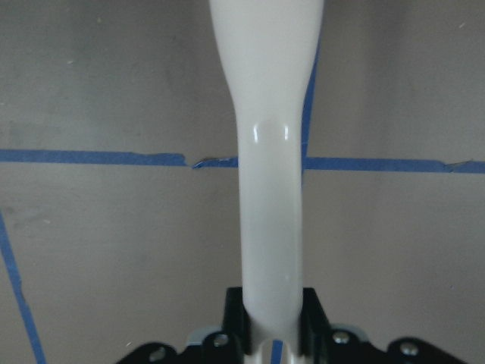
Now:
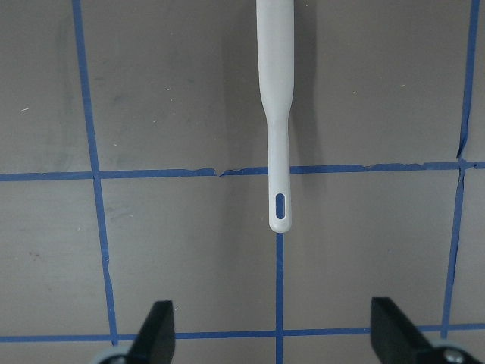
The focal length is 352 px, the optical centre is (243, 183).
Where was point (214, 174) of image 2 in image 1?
[184, 163]
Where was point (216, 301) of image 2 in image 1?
[187, 339]
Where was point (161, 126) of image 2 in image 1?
[82, 72]
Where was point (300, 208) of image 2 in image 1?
[326, 224]
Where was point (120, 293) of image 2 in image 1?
[44, 324]
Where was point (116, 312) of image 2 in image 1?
[42, 345]
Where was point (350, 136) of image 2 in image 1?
[434, 110]
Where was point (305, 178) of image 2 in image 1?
[342, 178]
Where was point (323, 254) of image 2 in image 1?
[354, 289]
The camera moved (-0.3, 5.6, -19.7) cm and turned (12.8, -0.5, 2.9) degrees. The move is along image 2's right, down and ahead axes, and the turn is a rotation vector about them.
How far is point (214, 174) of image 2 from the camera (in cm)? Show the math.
In image 1: (184, 163)
Lens distortion: small
With the camera's turn undone = (184, 163) rotated by (-12.8, 0.5, -2.9) degrees = (187, 245)
Disparity in y = 245 - 174 = 71 px
Pixels from centre = 245 - 183 = 62 px
Depth = (focal length * move down - pixels from centre * move ahead) / disparity = (352 * 5.6 - 62 * (-19.7)) / 71 = (1971.2 - (-1221.4)) / 71 = 3192.6 / 71 = 45.0 cm
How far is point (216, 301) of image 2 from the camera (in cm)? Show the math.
In image 1: (187, 339)
Lens distortion: small
With the camera's turn undone = (187, 339) rotated by (-12.8, 0.5, -2.9) degrees = (194, 448)
Disparity in y = 448 - 301 = 147 px
Pixels from centre = 448 - 183 = 265 px
Depth = (focal length * move down - pixels from centre * move ahead) / disparity = (352 * 5.6 - 265 * (-19.7)) / 147 = (1971.2 - (-5220.5)) / 147 = 7191.7 / 147 = 48.9 cm
